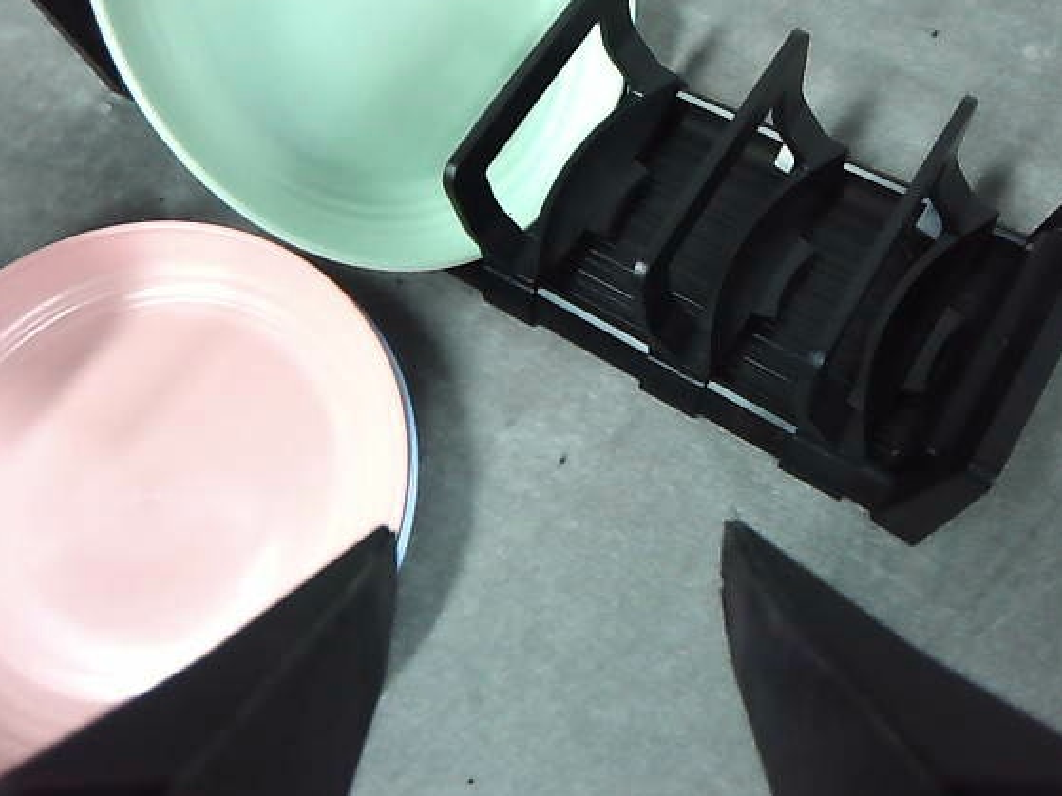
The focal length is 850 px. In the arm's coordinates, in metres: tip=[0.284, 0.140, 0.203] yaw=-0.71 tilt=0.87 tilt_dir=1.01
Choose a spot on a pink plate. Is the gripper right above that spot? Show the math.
Pink plate: at (143, 466)
Spot straight below the gripper: (642, 690)
Offset right in the image ~ -0.181 m
Offset up in the image ~ 0.078 m
Image right, in the arm's axes = (cos(yaw), sin(yaw)) = (cos(-0.71), sin(-0.71)) = (0.758, -0.652)
Image up, in the arm's axes = (-sin(yaw), cos(yaw)) = (0.652, 0.758)
Move = offset right * image right + offset up * image up = -0.181 * (0.758, -0.652) + 0.078 * (0.652, 0.758) = (-0.086, 0.177) m
Target = tip + move = (0.284, 0.140) + (-0.086, 0.177) = (0.198, 0.317) m
Distance to move = sqrt((-0.086)**2 + 0.177**2) = 0.197 m
Lined up (within 0.02 m)? 0.197 >= 0.02, so no
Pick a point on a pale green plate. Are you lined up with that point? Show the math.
Pale green plate: at (333, 65)
Spot straight below the gripper: (642, 690)
Offset right in the image ~ -0.093 m
Offset up in the image ~ 0.193 m
Image right, in the arm's axes = (cos(yaw), sin(yaw)) = (cos(-0.71), sin(-0.71)) = (0.758, -0.652)
Image up, in the arm's axes = (-sin(yaw), cos(yaw)) = (0.652, 0.758)
Move = offset right * image right + offset up * image up = -0.093 * (0.758, -0.652) + 0.193 * (0.652, 0.758) = (0.055, 0.207) m
Target = tip + move = (0.284, 0.140) + (0.055, 0.207) = (0.339, 0.347) m
Distance to move = sqrt(0.055**2 + 0.207**2) = 0.214 m
Lined up (within 0.02 m)? 0.214 >= 0.02, so no
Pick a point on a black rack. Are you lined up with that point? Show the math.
Black rack: at (787, 331)
Spot straight below the gripper: (642, 690)
Offset right in the image ~ 0.058 m
Offset up in the image ~ 0.120 m
Image right, in the arm's axes = (cos(yaw), sin(yaw)) = (cos(-0.71), sin(-0.71)) = (0.758, -0.652)
Image up, in the arm's axes = (-sin(yaw), cos(yaw)) = (0.652, 0.758)
Move = offset right * image right + offset up * image up = 0.058 * (0.758, -0.652) + 0.120 * (0.652, 0.758) = (0.122, 0.053) m
Target = tip + move = (0.284, 0.140) + (0.122, 0.053) = (0.406, 0.193) m
Distance to move = sqrt(0.122**2 + 0.053**2) = 0.133 m
Lined up (within 0.02 m)? 0.133 >= 0.02, so no
